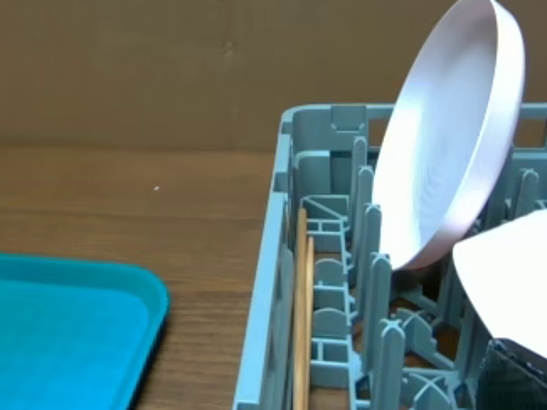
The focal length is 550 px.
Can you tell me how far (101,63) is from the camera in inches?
24.00

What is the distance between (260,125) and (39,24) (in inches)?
11.10

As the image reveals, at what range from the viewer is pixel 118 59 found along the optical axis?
0.604 m

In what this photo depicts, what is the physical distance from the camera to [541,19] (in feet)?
1.753

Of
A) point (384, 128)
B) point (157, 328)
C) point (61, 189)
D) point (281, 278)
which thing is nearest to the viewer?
point (281, 278)

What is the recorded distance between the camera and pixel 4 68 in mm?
630

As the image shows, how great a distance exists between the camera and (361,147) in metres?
0.471

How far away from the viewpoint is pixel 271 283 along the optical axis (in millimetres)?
252

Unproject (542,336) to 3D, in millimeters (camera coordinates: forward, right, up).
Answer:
(226, 103, -51)

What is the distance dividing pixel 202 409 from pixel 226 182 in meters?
0.289

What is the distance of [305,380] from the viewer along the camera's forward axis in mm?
313

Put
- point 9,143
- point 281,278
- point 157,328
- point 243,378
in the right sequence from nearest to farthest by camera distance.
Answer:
point 243,378 → point 281,278 → point 157,328 → point 9,143

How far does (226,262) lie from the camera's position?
0.444 metres

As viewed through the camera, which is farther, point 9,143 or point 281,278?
point 9,143

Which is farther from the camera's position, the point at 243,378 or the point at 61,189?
the point at 61,189

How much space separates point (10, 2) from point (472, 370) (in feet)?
1.930

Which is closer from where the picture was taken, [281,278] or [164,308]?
[281,278]

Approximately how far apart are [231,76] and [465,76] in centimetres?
28.8

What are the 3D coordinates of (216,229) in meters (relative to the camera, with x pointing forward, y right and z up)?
(0.489, -0.052, -0.021)

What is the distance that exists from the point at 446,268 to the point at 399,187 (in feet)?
0.271

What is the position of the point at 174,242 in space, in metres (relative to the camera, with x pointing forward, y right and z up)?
(0.470, -0.087, -0.032)

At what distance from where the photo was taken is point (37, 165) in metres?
0.619

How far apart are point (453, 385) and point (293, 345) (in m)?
0.088
